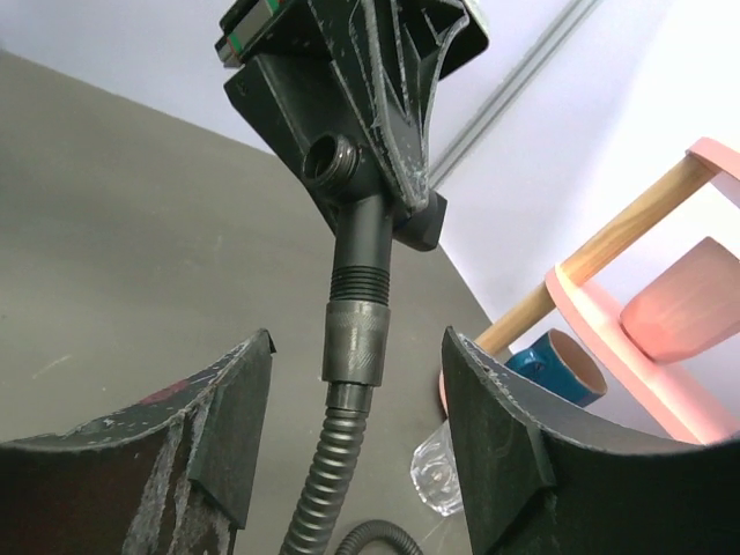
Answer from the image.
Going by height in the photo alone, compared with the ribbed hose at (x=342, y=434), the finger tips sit higher.
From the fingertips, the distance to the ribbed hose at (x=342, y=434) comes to 1.2 inches.
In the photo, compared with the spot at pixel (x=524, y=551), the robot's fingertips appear higher.
